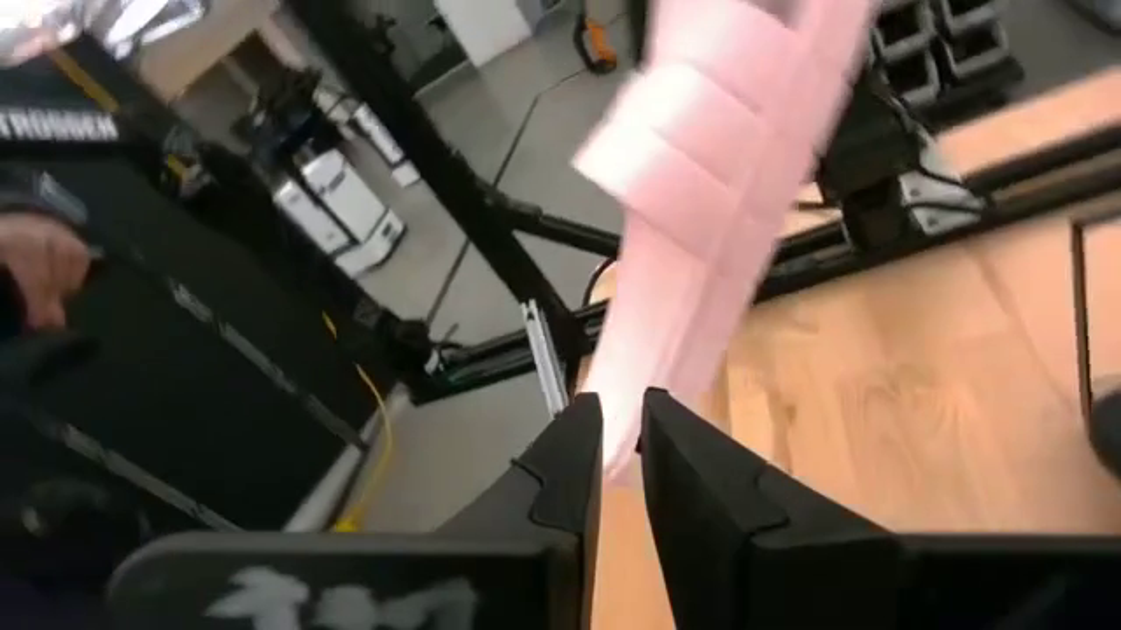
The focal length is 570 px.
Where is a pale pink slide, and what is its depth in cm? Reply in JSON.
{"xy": [713, 132], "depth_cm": 17.7}
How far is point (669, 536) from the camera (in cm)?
8.6
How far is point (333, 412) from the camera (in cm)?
242.2
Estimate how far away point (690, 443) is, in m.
0.08
